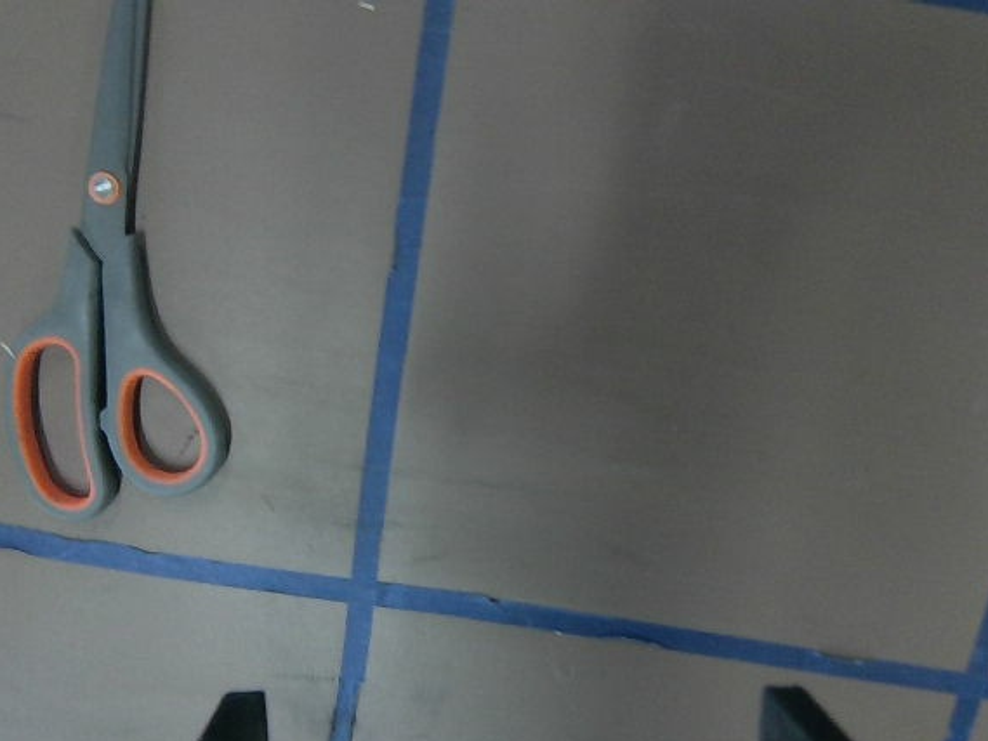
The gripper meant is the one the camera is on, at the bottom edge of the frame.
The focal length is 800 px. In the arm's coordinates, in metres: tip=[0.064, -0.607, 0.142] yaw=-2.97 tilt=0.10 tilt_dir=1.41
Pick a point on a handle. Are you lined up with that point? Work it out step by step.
Handle: pixel (68, 328)
Where the gripper would land: (491, 495)
Error right in the image ≈ -0.153 m
Error up in the image ≈ 0.064 m
Image right, in the arm's axes = (cos(yaw), sin(yaw)) = (cos(-2.97), sin(-2.97)) = (-0.985, -0.171)
Image up, in the arm's axes = (-sin(yaw), cos(yaw)) = (0.171, -0.985)
Move = error right × image right + error up × image up = -0.153 × (-0.985, -0.171) + 0.064 × (0.171, -0.985) = (0.162, -0.037) m
New position = tip + move = (0.064, -0.607) + (0.162, -0.037) = (0.226, -0.644) m
Length of the move = √(0.162² + (-0.037)²) = 0.166 m
Lined up (within 0.02 m)? 0.166 ≥ 0.02, so no
